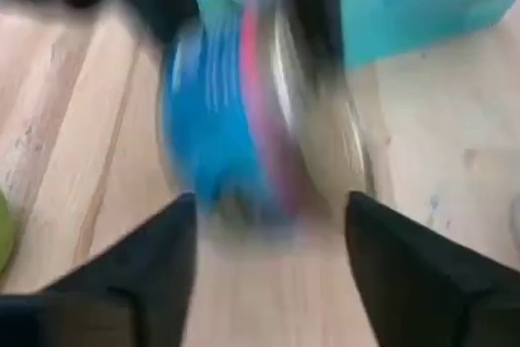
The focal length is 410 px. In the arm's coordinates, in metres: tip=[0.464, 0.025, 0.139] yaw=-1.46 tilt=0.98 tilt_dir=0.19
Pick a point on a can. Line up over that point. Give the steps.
Can: pixel (241, 138)
Spot straight below the gripper: (278, 320)
Offset right in the picture ≈ -0.007 m
Offset up in the picture ≈ 0.025 m
Picture right, in the arm's axes = (cos(yaw), sin(yaw)) = (cos(-1.46), sin(-1.46)) = (0.111, -0.994)
Picture up, in the arm's axes = (-sin(yaw), cos(yaw)) = (0.994, 0.111)
Move = offset right · picture right + offset up · picture up = -0.007 · (0.111, -0.994) + 0.025 · (0.994, 0.111) = (0.024, 0.010) m
Target = tip + move = (0.464, 0.025) + (0.024, 0.010) = (0.488, 0.035) m
Length of the move = √(0.024² + 0.010²) = 0.026 m
Lined up already (within 0.02 m)? 0.026 ≥ 0.02, so no
